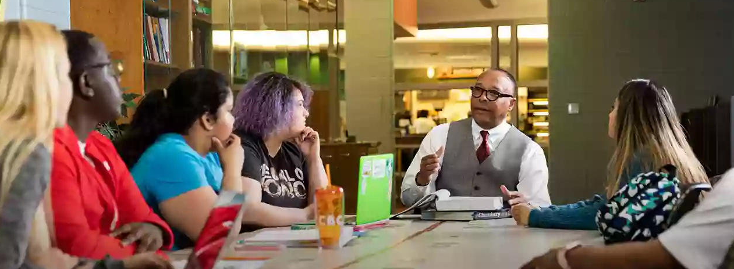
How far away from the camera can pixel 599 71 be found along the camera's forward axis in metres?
8.77

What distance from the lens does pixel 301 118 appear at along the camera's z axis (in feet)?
12.1

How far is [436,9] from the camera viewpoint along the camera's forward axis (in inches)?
495

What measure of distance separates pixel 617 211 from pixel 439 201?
1.16 m

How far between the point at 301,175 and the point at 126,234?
1.53 metres

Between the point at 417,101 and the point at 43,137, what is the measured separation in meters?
11.6

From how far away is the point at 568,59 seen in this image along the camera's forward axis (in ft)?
29.0

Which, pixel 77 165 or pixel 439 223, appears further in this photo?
pixel 439 223

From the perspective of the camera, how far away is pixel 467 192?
413 cm

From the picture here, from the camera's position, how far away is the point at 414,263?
2114 mm

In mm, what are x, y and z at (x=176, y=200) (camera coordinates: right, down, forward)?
(-574, 199, 2688)

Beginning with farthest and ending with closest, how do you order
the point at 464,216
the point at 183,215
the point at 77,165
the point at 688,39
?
the point at 688,39
the point at 464,216
the point at 183,215
the point at 77,165

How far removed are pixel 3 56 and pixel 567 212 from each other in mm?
1869

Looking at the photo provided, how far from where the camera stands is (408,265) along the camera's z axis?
2.09m

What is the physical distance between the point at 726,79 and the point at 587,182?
5.31ft

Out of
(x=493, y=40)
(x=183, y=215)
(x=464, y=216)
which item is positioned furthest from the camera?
(x=493, y=40)

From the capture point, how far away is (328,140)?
314 inches

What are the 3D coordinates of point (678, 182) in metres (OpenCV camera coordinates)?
(0.79, 0.12, 2.26)

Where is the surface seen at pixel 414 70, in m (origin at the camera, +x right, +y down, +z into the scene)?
(0.70, -0.95, 13.25)

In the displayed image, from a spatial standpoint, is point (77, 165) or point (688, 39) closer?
point (77, 165)

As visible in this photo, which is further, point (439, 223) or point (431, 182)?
point (431, 182)

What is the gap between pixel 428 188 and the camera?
157 inches

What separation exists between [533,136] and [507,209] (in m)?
8.97
